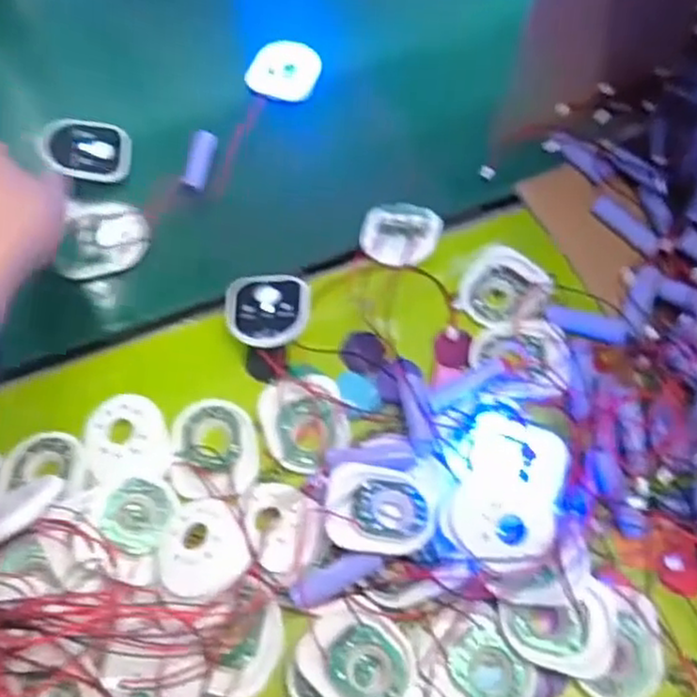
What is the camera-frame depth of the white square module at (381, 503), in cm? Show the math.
Edge pixels: (324, 507), (436, 507)
Actual size across the view: about 5.9 cm
Apparent size = 436 - 324 = 112 px
Focal length: about 720 px
Depth = focal length * actual size / apparent size = 720 * 5.9 / 112 = 37.9 cm
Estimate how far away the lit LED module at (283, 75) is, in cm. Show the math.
Edge pixels: (245, 72), (321, 71)
Actual size across the view: about 5.9 cm
Apparent size = sqrt((321 - 245)^2 + (72 - 71)^2) = 76 px
Depth = focal length * actual size / apparent size = 720 * 5.9 / 76 = 55.9 cm
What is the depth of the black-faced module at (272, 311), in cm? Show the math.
Edge pixels: (224, 311), (310, 311)
Actual size across the view: about 5.3 cm
Apparent size = 310 - 224 = 86 px
Depth = focal length * actual size / apparent size = 720 * 5.3 / 86 = 44.4 cm
